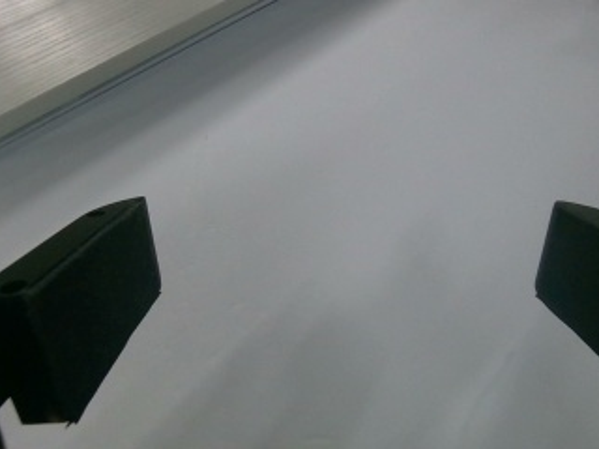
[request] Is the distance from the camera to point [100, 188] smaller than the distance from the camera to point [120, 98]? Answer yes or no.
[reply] Yes
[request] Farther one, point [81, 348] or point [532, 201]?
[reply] point [532, 201]
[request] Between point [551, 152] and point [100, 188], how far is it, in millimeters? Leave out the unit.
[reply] 200
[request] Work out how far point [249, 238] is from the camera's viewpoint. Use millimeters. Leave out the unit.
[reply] 160
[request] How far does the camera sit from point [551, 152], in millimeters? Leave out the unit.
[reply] 177
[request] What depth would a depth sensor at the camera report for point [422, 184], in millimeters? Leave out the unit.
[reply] 171
